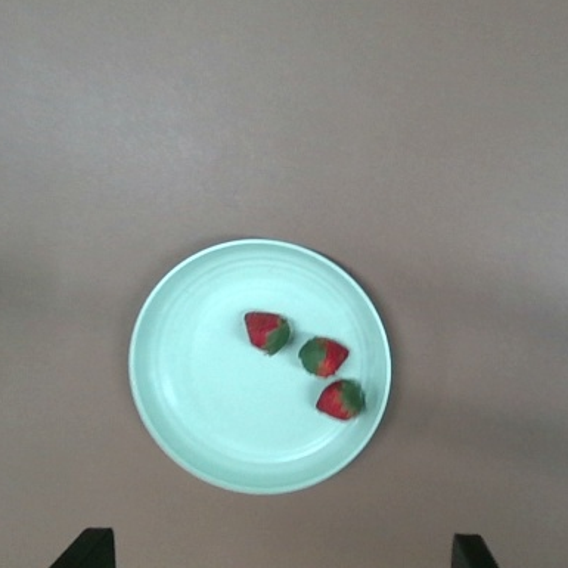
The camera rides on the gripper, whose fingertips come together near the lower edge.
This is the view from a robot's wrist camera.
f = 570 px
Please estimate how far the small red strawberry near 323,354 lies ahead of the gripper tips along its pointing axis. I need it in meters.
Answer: 0.265 m
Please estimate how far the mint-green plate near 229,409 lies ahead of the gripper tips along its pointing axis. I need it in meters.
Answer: 0.298 m
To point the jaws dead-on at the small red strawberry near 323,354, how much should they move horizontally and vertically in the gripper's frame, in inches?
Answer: right by 0.5 in, up by 1.4 in
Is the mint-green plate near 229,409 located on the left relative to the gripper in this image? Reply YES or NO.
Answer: YES
